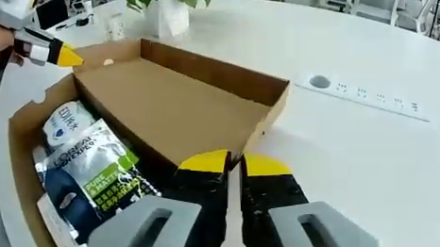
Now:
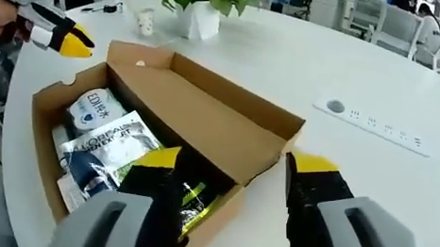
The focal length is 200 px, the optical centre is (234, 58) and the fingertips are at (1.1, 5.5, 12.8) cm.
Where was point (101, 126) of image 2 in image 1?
[71, 140]
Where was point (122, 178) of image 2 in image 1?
[93, 191]
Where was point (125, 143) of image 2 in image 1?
[93, 154]
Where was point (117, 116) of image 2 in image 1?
[85, 126]
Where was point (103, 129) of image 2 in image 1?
[72, 142]
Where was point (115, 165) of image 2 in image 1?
[86, 178]
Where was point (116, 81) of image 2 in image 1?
[82, 90]
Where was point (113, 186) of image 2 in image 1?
[84, 201]
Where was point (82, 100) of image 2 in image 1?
[54, 116]
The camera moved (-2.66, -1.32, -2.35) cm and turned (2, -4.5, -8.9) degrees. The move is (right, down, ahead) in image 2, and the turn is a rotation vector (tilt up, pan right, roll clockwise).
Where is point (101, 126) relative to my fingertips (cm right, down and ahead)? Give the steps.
Match in image 1: (71, 140)
Lens distortion: too large to triangulate
Estimated depth ≈ 19.4 cm
Right of the camera ≈ -16.3 cm
Down from the camera ≈ 8.3 cm
Offset = (right, down, depth) - fingertips = (-16.3, 8.3, 19.4) - (1.1, 5.5, 12.8) = (-17.4, 2.8, 6.6) cm
Between the fingers? no
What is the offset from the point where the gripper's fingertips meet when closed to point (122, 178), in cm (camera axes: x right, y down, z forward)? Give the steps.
Match in image 1: (93, 191)
Lens distortion: too large to triangulate
Estimated depth ≈ 14.5 cm
Right of the camera ≈ -10.9 cm
Down from the camera ≈ 11.6 cm
Offset = (right, down, depth) - fingertips = (-10.9, 11.6, 14.5) - (1.1, 5.5, 12.8) = (-12.0, 6.1, 1.7) cm
Between the fingers? no
